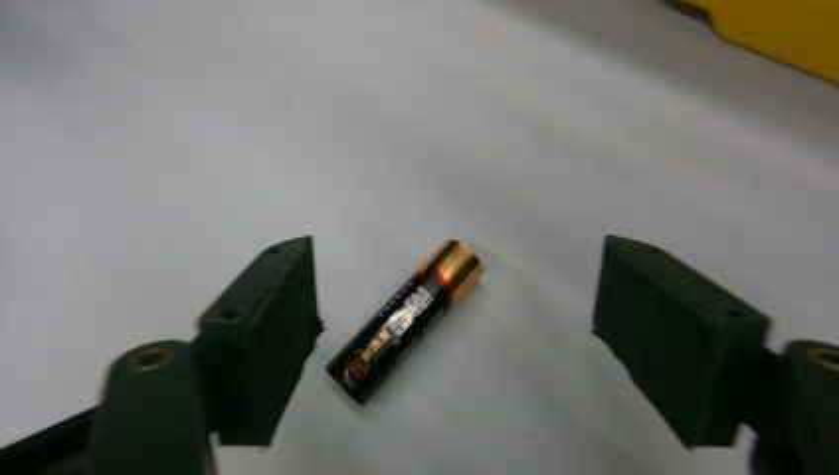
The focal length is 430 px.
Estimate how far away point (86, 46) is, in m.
0.195
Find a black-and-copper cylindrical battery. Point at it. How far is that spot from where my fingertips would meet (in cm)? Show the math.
Where the fingertips would meet: at (452, 262), depth ~ 11.2 cm
Black-and-copper cylindrical battery: at (359, 369), depth ~ 10.9 cm
Forward = object depth - fingertip depth = 10.9 - 11.2 = -0.3 cm
Right of the fingertips ~ -2.4 cm
Down from the fingertips ~ 2.7 cm
Distance = sqrt(forward**2 + right**2 + down**2) = sqrt((-0.3)**2 + (-2.4)**2 + 2.7**2) = 3.6 cm
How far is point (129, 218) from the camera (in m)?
0.147
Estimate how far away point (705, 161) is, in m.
0.143
